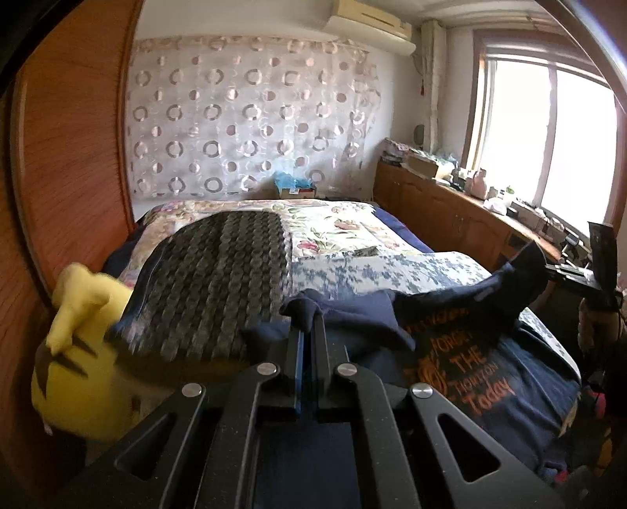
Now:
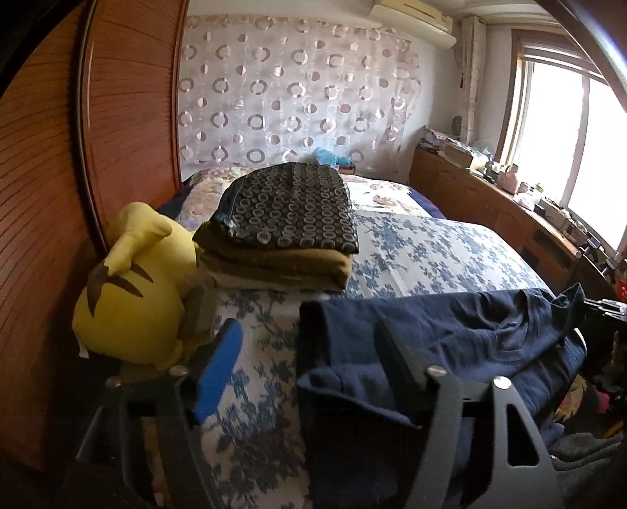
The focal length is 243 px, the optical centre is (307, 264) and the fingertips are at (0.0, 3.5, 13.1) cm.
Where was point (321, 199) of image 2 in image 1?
[250, 270]
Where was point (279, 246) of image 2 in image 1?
[187, 363]
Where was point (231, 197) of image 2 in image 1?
[144, 281]
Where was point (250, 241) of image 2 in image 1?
[155, 358]
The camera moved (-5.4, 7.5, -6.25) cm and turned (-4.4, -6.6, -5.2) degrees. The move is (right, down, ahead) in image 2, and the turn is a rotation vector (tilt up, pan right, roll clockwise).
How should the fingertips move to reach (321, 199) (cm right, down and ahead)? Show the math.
In image 1: (250, 270)
Lens distortion: small
With the camera's turn undone = (250, 270) rotated by (4.4, 6.6, 5.2) degrees = (279, 248)
Parallax in y = 248 - 199 = 49 px
Pixels from centre = 248 - 264 = -16 px
Depth = (focal length * move down - pixels from centre * move ahead) / parallax = (243 * 7.5 - (-16) * (-6.25)) / 49 = (1822.5 - 100) / 49 = 1722.5 / 49 = 35.2 cm
Right of the camera ~ 2.1 cm
Down from the camera ~ -9.6 cm
From the fingertips = (right, down, depth) - fingertips = (2.1, -9.6, 35.2) - (0.0, 3.5, 13.1) = (2.1, -13.1, 22.1) cm
Between the fingers? no
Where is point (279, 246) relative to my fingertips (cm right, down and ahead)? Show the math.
In image 1: (187, 363)
Lens distortion: too large to triangulate
Estimated depth ~ 24.7 cm
Right of the camera = (x - centre x) * depth / focal length = (279 - 307) * 24.7 / 243 = -2.8 cm
Down from the camera = (y - centre y) * depth / focal length = (246 - 264) * 24.7 / 243 = -1.8 cm
From the fingertips = (right, down, depth) - fingertips = (-2.8, -1.8, 24.7) - (0.0, 3.5, 13.1) = (-2.8, -5.3, 11.6) cm
Between the fingers? no
